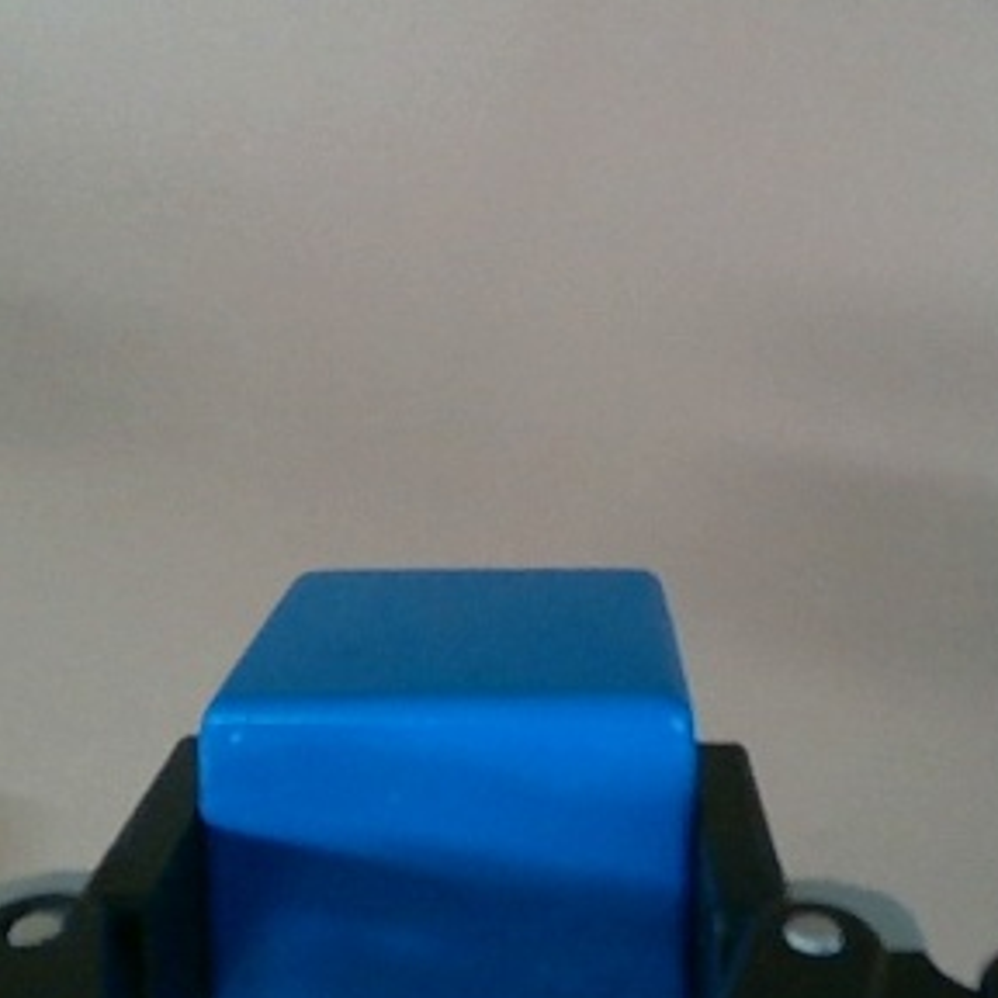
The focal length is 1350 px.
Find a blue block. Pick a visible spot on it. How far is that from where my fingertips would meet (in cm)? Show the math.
Where the fingertips would meet: at (471, 816), depth ≈ 16.4 cm
Blue block: at (448, 757), depth ≈ 13.0 cm
Ahead = object depth − fingertip depth = 13.0 − 16.4 = -3.4 cm
Right of the fingertips ≈ 0.0 cm
Down from the fingertips ≈ -1.8 cm
Total distance = √(ahead² + right² + down²) = √((-3.4)² + 0.0² + (-1.8)²) = 3.8 cm
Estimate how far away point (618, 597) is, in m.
0.162
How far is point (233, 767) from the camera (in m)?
0.131
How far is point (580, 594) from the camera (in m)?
0.164
